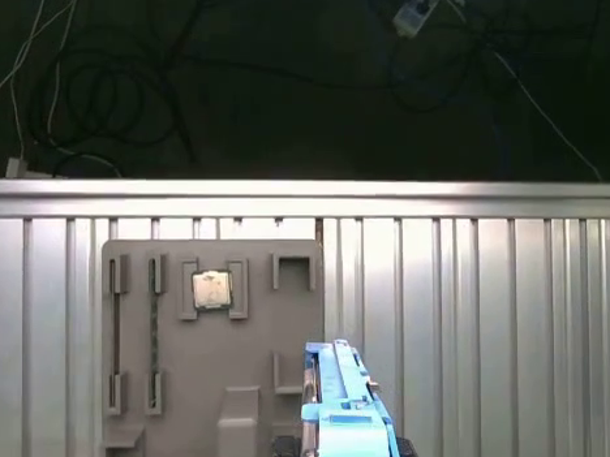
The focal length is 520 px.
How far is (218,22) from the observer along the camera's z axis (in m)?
1.372

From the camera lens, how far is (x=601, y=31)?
1.431 meters

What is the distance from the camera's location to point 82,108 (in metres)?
1.335

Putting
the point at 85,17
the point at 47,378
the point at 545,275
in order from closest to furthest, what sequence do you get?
the point at 47,378, the point at 545,275, the point at 85,17

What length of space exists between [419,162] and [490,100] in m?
0.262

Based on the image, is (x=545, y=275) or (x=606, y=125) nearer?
(x=545, y=275)

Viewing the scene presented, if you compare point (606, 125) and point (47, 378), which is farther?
point (606, 125)

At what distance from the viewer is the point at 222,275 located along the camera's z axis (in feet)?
1.583

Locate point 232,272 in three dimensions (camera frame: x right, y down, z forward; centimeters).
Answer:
(-6.8, 4.2, 48.6)

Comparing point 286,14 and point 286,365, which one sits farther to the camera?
point 286,14

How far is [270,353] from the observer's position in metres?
0.491

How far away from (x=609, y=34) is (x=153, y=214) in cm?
145.7

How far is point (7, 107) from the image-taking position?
1.320 metres

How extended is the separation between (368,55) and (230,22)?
372 mm

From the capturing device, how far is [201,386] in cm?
48.5

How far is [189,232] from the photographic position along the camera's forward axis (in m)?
0.502

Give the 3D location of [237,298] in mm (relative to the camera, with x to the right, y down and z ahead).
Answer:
(-63, 67, 485)

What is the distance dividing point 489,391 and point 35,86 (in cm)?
130.4

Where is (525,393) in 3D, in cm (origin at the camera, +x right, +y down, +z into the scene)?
(22.7, 17.0, 51.6)

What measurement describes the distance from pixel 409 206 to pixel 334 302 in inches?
4.88

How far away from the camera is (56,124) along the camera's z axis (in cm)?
132.6

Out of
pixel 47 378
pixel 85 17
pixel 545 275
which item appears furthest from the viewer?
pixel 85 17

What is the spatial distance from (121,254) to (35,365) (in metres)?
0.136
